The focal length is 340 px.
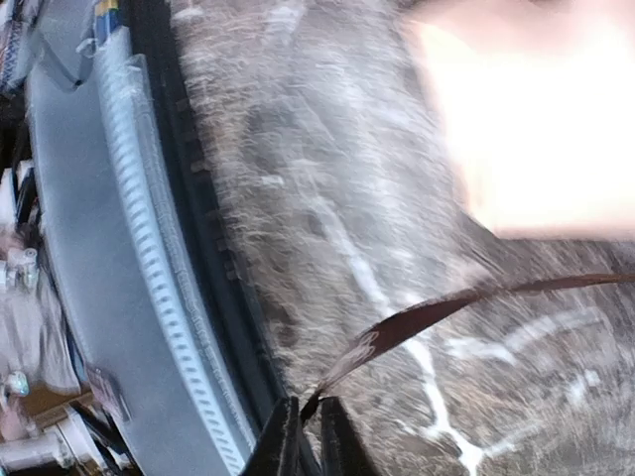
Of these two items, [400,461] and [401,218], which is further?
[400,461]

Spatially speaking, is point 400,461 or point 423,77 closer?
point 423,77

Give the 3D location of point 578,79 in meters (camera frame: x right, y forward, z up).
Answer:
(0.088, 0.078, 0.052)

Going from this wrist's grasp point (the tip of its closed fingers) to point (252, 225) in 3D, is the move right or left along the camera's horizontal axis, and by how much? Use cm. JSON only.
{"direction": "left", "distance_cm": 3.2}

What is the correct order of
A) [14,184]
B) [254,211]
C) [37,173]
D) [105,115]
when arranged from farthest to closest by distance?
[14,184], [37,173], [105,115], [254,211]

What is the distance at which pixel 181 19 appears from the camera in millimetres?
196

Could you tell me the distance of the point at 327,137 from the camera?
0.154 meters

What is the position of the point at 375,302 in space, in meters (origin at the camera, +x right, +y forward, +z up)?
(0.032, 0.158, -0.031)

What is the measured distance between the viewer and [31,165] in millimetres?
509

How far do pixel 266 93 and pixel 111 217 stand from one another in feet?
0.736

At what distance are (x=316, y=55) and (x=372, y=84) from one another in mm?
34

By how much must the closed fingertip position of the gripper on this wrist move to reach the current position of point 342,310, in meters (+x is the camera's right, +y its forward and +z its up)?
(0.017, 0.076, 0.015)

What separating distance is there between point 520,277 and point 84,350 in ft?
2.089

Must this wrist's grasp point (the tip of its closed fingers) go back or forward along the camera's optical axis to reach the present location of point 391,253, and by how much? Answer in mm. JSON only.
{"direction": "forward", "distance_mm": 55}

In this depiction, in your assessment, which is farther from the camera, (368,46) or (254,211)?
(254,211)

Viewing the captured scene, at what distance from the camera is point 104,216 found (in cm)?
31.0

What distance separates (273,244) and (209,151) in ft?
0.239

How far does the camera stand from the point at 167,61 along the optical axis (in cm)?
21.2

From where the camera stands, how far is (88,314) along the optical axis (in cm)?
42.3

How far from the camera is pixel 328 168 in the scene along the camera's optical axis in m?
0.157

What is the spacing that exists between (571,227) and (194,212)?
21.1cm

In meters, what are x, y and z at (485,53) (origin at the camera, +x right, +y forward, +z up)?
(0.064, 0.099, 0.067)

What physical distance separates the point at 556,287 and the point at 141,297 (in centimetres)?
32.0

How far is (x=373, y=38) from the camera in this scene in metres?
0.130

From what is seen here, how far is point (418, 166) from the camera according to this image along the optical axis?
13.3cm

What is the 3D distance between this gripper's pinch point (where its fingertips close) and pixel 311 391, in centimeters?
10.9

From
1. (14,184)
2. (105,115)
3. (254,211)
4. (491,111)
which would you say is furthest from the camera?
(14,184)
